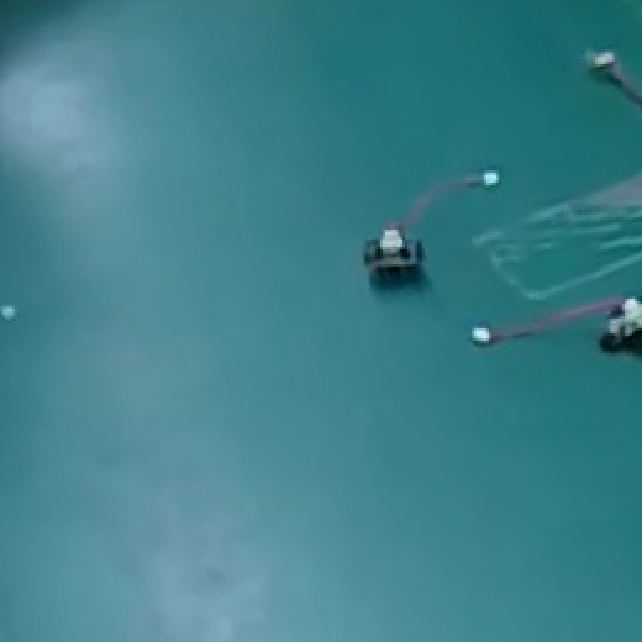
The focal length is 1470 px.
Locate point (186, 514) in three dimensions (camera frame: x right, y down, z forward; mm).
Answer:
(-45, 65, 486)

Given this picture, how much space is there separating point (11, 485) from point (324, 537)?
11.8 cm

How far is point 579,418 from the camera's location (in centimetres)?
48.4

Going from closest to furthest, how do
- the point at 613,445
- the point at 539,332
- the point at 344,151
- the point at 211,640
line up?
the point at 211,640 < the point at 613,445 < the point at 539,332 < the point at 344,151

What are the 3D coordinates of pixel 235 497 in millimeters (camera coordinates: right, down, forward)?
(-28, 59, 488)

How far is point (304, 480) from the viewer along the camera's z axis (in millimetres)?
491

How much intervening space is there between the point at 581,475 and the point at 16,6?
56.6 cm

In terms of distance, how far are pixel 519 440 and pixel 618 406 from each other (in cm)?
3.5

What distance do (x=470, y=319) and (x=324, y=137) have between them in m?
0.242

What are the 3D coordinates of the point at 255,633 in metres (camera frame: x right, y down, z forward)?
(-0.019, 0.093, 0.430)

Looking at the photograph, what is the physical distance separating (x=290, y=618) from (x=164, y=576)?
0.048m

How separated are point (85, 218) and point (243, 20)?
0.148 meters

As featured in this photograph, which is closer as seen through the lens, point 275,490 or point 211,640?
point 211,640

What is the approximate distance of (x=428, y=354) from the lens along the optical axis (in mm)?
532

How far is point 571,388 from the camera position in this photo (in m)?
0.498

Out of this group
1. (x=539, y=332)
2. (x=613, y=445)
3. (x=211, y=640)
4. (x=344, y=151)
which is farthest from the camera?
(x=344, y=151)

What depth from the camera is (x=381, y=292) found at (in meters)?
0.561

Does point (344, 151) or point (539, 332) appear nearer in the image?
point (539, 332)

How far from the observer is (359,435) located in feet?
1.660

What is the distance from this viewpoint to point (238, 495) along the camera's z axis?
48.9cm

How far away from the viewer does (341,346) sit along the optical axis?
557 millimetres

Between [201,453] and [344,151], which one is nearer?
[201,453]

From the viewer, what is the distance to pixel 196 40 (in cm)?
85.1
